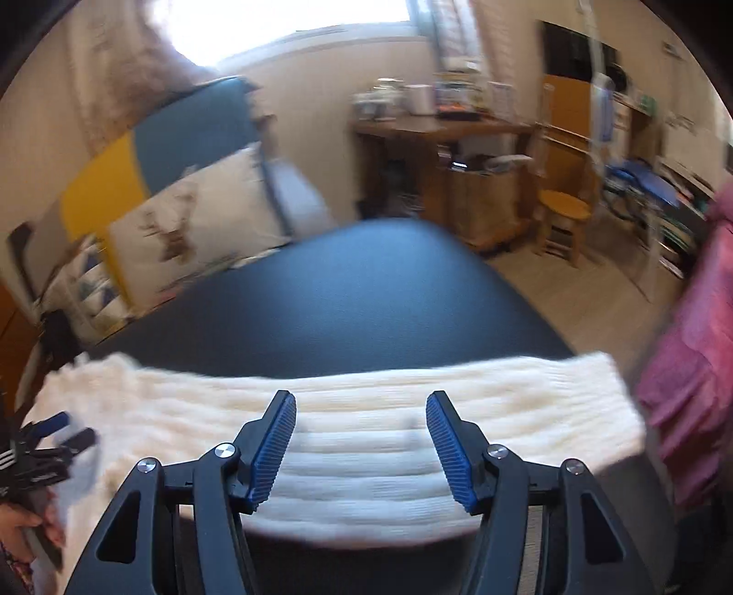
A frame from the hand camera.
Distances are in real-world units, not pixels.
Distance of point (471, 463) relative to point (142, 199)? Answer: 81.0 cm
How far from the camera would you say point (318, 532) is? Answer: 9.1 cm
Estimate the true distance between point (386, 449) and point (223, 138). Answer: 72.9 cm
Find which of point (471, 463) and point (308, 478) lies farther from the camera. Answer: point (308, 478)
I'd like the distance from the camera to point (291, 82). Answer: 69.9 cm
